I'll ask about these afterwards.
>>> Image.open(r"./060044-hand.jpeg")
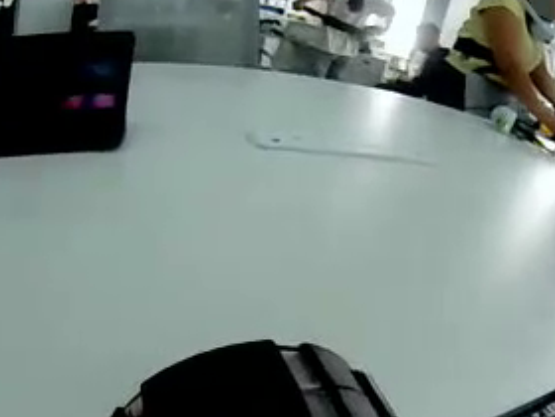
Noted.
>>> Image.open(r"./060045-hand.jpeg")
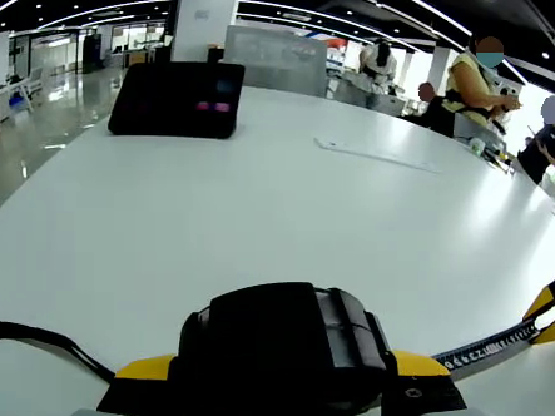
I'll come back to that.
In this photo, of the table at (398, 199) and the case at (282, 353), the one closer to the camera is the case.
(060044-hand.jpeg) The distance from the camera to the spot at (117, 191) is 35.6cm.
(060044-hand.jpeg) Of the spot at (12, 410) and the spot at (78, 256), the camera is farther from the spot at (78, 256).
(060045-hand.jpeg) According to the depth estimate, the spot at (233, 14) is 426.4cm from the camera.
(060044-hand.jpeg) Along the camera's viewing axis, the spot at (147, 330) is 21.8cm out.
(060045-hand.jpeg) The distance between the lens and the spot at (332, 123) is 69.2cm.
